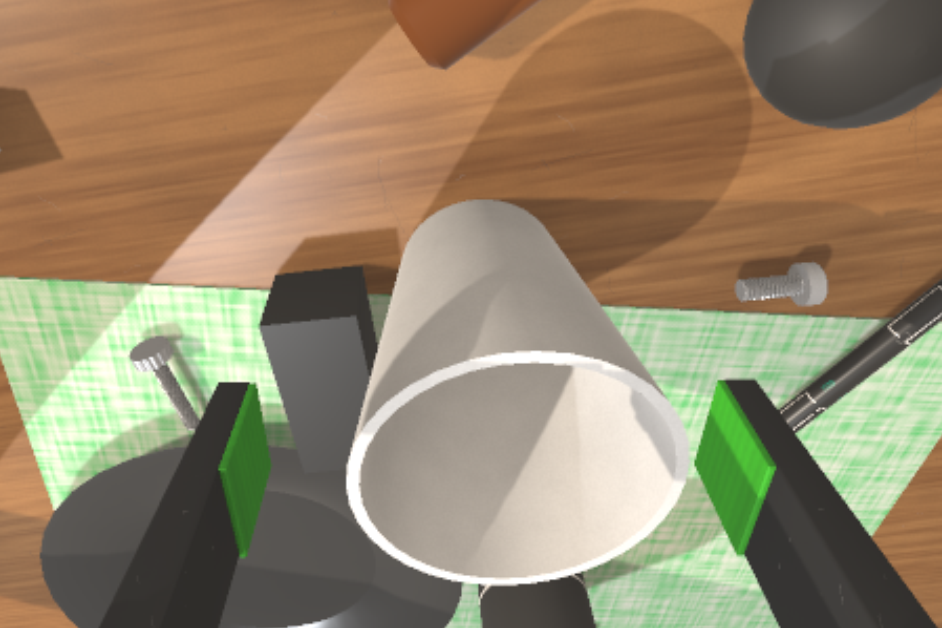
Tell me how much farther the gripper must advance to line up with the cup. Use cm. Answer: ~5.9 centimetres.
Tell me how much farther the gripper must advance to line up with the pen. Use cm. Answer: ~10.4 centimetres.
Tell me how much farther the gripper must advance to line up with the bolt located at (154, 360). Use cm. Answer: ~9.2 centimetres.
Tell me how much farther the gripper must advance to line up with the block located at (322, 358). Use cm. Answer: ~7.6 centimetres.
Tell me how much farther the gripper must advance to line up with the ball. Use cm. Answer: ~6.1 centimetres.
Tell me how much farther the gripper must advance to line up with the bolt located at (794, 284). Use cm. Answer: ~10.2 centimetres.
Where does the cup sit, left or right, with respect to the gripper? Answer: Right.
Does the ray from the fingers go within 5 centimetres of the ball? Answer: No.
